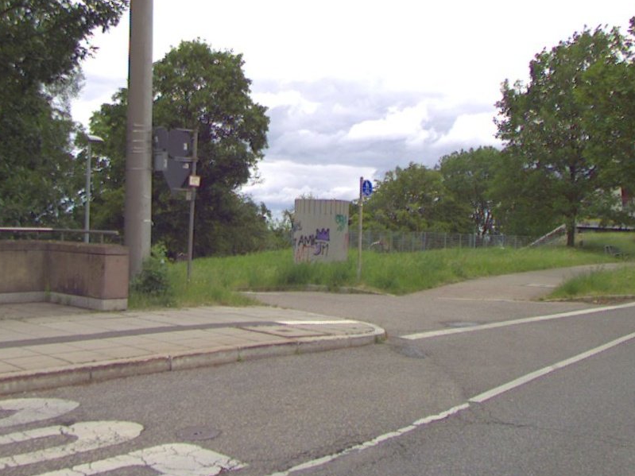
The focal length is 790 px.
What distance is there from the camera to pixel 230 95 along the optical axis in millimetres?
44019

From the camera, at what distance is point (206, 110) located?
44.0 m

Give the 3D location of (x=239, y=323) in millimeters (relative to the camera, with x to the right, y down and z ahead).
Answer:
(-1012, 1055, 10011)

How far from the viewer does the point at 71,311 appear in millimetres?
10259

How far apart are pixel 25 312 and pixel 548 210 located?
4593 cm

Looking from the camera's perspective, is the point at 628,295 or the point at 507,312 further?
the point at 628,295

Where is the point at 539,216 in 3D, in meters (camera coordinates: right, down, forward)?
(13.58, -1.31, 52.10)

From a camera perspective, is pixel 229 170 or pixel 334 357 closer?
pixel 334 357

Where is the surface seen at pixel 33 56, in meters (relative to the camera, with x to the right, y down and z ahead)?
(-4.89, -3.03, 13.03)

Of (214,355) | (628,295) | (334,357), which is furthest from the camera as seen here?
(628,295)

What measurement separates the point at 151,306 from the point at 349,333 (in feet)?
10.3

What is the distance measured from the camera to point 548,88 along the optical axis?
50.5 metres

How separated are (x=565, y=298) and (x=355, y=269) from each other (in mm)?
5199

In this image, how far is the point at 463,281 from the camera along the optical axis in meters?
22.3

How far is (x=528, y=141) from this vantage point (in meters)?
48.7

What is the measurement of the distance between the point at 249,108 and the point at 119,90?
8.47 metres

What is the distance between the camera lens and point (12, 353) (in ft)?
23.3

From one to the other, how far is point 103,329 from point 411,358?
3.54 meters

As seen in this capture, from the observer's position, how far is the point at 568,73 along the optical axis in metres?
48.4

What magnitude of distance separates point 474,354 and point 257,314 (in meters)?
3.29

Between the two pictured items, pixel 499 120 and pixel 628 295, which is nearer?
pixel 628 295

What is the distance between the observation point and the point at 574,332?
40.5 ft

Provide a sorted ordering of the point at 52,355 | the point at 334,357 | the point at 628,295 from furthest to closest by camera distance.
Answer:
the point at 628,295
the point at 334,357
the point at 52,355
